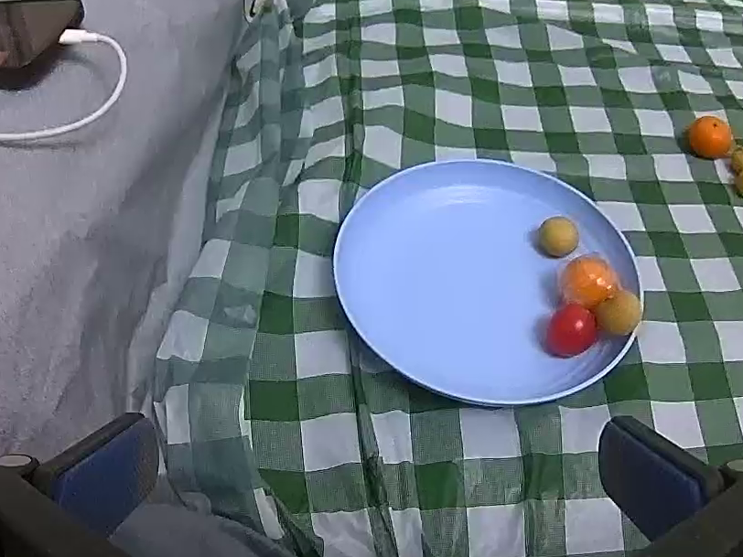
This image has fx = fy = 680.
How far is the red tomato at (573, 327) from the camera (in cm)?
40.6
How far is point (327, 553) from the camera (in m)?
0.33
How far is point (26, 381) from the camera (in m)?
0.27
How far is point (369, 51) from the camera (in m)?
0.61
